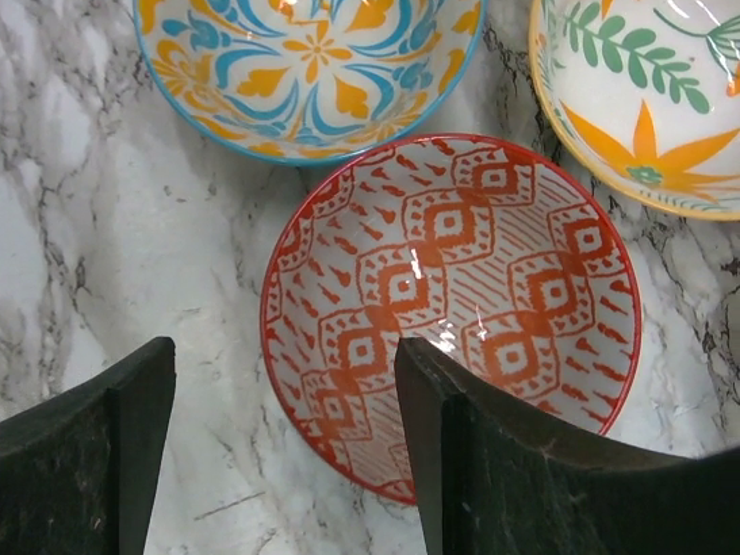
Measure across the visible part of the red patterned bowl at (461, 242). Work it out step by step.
Physical span ≈ 11.6 cm
Edges: (269, 372), (621, 242)
Span in the image = √((621 - 269)² + (372 - 242)²) = 375 px
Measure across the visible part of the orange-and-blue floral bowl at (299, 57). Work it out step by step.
Physical span ≈ 10.8 cm
Edges: (145, 58), (468, 58)
Span in the image = 468 - 145 = 323 px
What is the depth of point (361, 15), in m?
0.22
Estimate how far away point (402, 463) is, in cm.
17.7
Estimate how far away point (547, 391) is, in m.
0.19
